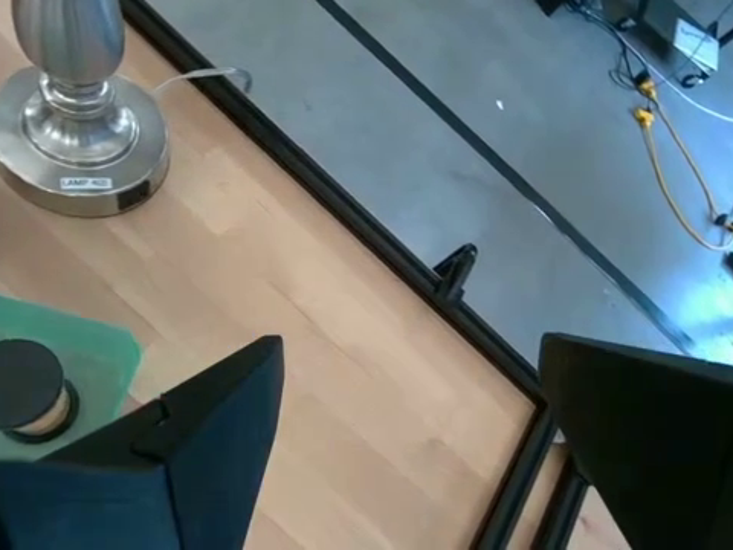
The estimated depth of the spot at pixel x=315, y=390 from the camera is 425 mm.
The camera is separated from the spot at pixel x=338, y=423 by 422 mm.
Checking the spot at pixel x=382, y=474 against the spot at pixel x=316, y=200, the one with less depth is the spot at pixel x=382, y=474.
Along the camera's viewing axis, the spot at pixel x=171, y=155 is 449 mm out.
The actual distance between the spot at pixel x=171, y=155 and the spot at pixel x=315, y=390 is close to 247 mm.
The spot at pixel x=561, y=420 is at a depth of 98 mm.
The spot at pixel x=316, y=200 lies at a distance from the spot at pixel x=338, y=423 of about 213 mm.
